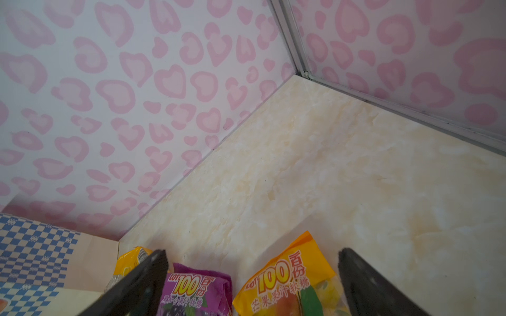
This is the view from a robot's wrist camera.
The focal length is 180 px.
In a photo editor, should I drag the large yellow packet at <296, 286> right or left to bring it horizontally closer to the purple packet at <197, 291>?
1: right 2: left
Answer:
2
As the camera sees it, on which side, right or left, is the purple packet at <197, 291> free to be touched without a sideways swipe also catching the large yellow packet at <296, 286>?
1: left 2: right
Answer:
1
